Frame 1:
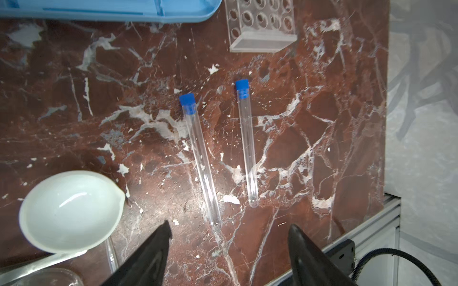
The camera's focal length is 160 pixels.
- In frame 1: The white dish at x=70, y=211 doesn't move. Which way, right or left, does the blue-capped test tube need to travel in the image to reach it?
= left
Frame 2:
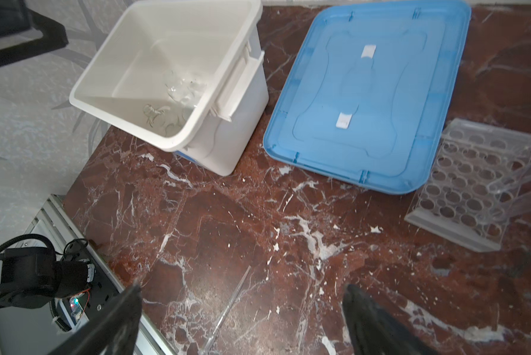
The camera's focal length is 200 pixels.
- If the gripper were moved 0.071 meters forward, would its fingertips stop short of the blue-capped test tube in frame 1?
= Yes
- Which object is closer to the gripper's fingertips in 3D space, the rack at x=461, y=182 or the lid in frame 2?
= rack
